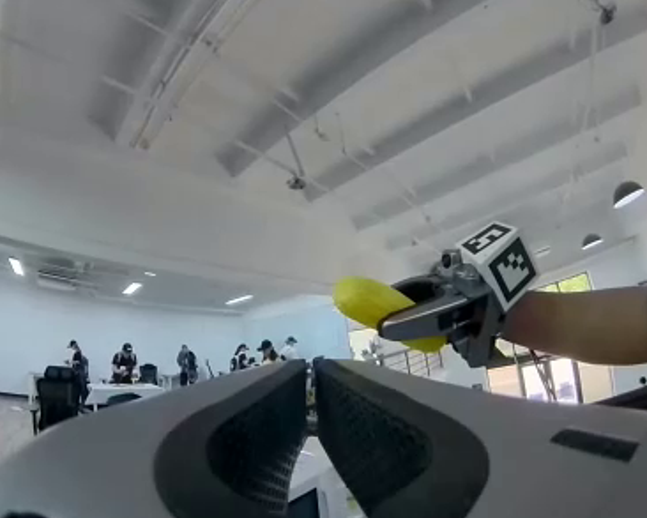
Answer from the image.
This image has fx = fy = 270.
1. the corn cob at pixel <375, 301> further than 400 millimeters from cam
No
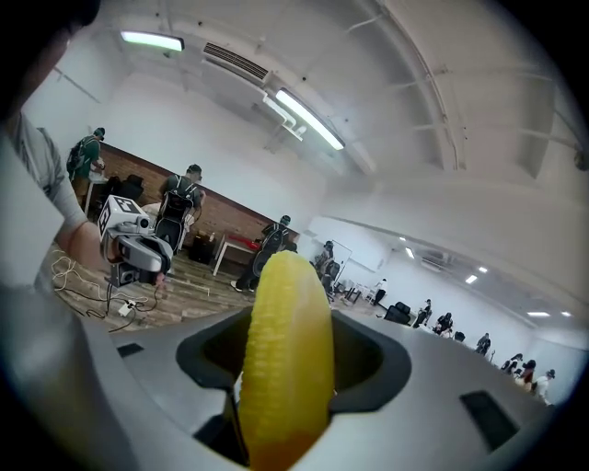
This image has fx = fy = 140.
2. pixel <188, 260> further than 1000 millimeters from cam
Yes
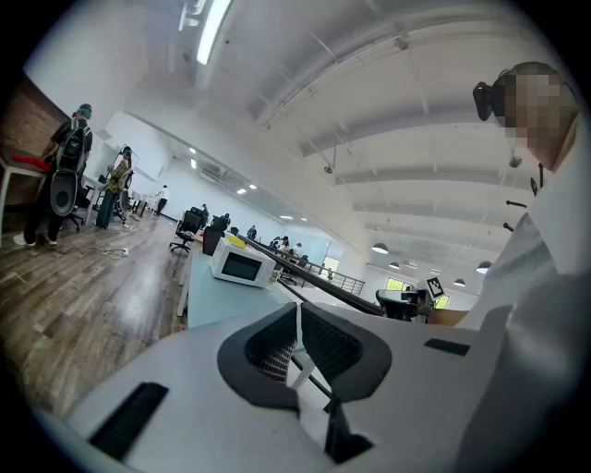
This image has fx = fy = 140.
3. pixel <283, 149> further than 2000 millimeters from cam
Yes
